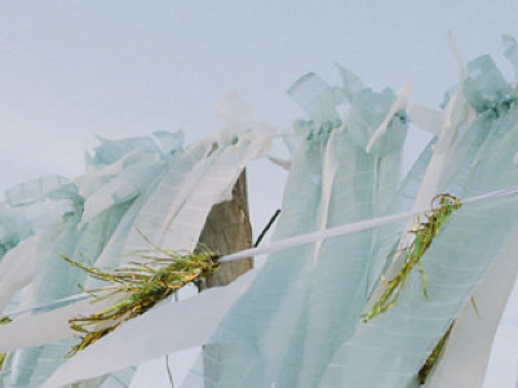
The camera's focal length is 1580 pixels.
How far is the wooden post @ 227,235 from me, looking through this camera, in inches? Roughly 78.4 in from the viewpoint.
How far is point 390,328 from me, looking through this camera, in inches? Roughly 63.0 in from the viewpoint.
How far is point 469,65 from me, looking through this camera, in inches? Roughly 69.0 in from the viewpoint.
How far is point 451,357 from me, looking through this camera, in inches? Roughly 61.6 in from the viewpoint.
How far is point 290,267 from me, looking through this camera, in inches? Roughly 69.6 in from the viewpoint.
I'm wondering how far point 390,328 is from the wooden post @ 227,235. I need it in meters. Estimated: 0.435 m.
